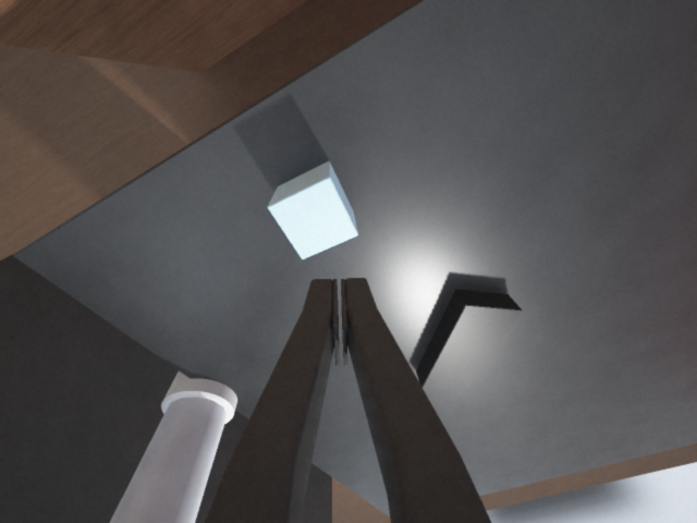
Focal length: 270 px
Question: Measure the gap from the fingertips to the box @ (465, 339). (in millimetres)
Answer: Approximately 235 mm.

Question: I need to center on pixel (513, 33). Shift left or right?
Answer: Hmm, right.

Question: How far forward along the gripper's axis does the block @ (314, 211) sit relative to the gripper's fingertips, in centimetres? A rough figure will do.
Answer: Approximately 8 cm.

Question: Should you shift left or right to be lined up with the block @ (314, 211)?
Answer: The answer is left.

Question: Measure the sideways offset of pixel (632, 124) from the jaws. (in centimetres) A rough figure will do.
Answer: For pixel (632, 124): 24 cm right.

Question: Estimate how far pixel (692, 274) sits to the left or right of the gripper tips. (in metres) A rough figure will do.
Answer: 0.40 m right.

